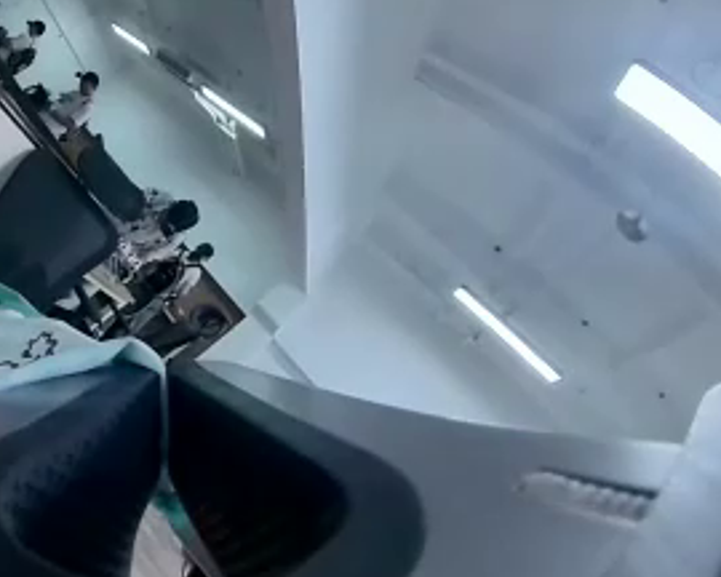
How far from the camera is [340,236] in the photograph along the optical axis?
14.325 ft

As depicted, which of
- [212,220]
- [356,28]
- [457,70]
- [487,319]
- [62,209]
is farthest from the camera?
[212,220]

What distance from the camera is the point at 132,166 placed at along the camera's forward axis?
4226mm

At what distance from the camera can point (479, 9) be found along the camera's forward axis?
2.392 meters

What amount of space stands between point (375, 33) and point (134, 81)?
12.433 feet

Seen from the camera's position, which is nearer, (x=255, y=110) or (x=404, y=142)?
(x=404, y=142)

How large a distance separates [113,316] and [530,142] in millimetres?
2848

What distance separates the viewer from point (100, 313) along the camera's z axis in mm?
1967

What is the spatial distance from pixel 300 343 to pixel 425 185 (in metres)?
2.172

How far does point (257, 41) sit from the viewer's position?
336.0 centimetres

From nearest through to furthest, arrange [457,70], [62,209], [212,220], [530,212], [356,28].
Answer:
1. [62,209]
2. [356,28]
3. [457,70]
4. [530,212]
5. [212,220]

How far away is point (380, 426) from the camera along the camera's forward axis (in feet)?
0.280

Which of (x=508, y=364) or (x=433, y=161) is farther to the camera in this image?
(x=508, y=364)

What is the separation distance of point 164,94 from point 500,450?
18.179ft

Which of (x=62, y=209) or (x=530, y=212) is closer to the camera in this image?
(x=62, y=209)

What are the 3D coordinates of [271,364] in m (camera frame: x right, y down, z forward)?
(-0.962, 0.888, 4.723)

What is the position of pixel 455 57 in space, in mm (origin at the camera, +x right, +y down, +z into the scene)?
(800, -1581, 2795)

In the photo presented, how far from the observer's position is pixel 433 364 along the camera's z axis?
4841 millimetres

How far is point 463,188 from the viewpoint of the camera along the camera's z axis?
372.6cm

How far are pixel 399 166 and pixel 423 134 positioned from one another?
560 millimetres

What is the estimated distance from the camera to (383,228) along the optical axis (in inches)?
189.09

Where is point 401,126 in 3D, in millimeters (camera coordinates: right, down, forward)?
(416, -1328, 3435)

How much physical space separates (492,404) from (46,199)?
4.770 m
